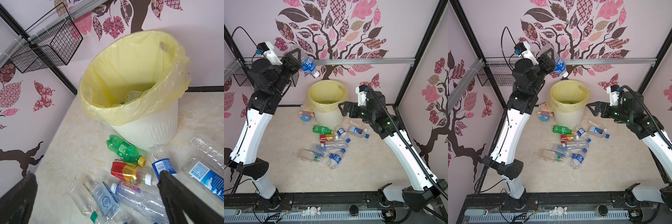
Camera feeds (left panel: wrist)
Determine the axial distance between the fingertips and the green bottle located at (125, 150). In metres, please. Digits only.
0.27
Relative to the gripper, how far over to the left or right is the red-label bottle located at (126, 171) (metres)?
right by 0.10
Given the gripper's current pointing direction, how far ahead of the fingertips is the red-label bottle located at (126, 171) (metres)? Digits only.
0.22
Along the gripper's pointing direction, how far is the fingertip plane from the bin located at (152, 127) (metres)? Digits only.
0.21
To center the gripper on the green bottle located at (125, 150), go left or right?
right
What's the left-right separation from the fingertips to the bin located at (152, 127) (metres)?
right by 0.15
